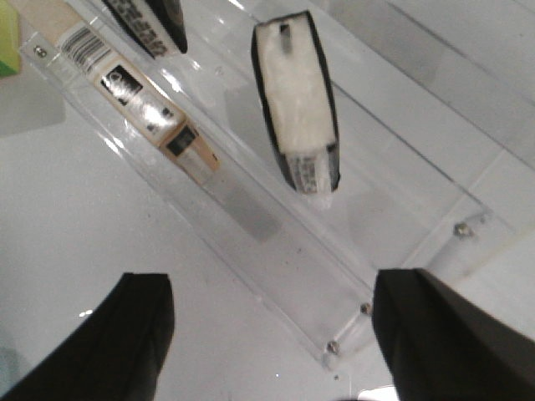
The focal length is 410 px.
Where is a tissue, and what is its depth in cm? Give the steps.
Position in the image: (297, 100)
Opposite edges: (264, 114), (334, 98)
Apparent size = sqrt((334 - 264)^2 + (114 - 98)^2) = 72 px
Physical size ≈ 2.7 cm
Distance from the camera = focal length * physical size / apparent size = 410 * 2.7 / 72 = 15.4 cm
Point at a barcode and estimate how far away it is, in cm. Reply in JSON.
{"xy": [85, 49], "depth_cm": 24.0}
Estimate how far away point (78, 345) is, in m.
0.08
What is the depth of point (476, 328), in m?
0.08
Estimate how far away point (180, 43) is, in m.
0.24
